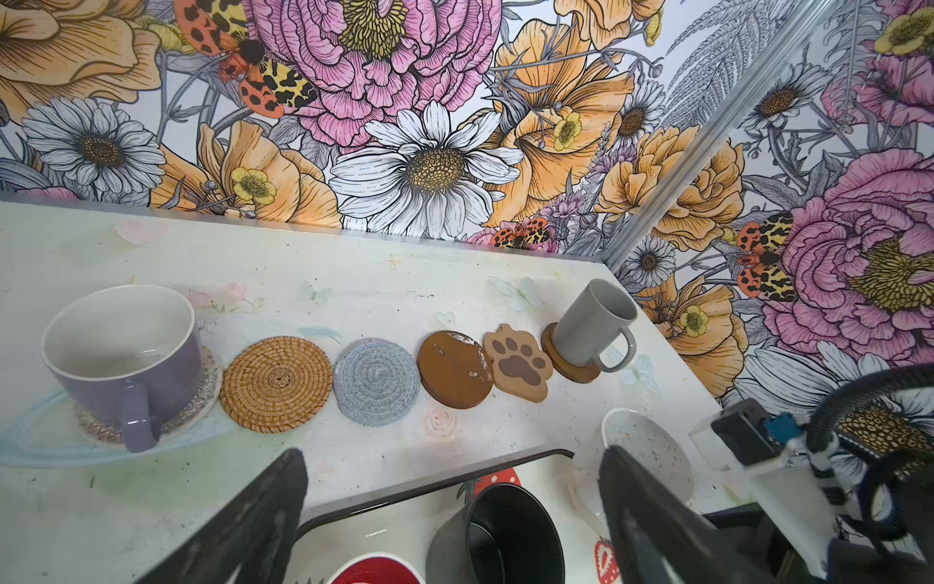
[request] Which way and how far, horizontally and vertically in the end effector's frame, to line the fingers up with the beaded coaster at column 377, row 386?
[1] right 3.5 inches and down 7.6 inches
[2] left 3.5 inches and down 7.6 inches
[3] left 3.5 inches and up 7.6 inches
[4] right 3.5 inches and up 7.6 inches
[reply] [2]
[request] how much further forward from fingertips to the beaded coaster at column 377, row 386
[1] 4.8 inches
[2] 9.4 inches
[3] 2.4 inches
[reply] [2]
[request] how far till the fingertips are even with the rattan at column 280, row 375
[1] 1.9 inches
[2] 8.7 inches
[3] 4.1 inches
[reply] [2]
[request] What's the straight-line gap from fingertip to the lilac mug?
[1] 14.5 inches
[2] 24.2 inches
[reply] [1]
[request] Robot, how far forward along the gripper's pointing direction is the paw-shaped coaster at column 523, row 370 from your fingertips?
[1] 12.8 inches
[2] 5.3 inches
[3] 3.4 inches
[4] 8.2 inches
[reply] [1]
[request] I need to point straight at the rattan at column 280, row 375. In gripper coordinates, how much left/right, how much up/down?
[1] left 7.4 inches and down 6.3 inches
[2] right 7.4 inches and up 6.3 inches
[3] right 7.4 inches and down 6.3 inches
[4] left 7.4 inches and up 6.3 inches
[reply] [1]
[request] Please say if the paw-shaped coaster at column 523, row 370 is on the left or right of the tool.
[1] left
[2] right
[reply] [2]
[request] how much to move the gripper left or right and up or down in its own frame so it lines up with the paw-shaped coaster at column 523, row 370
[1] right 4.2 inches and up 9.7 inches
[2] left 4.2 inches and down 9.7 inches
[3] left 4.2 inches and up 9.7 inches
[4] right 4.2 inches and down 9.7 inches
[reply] [4]
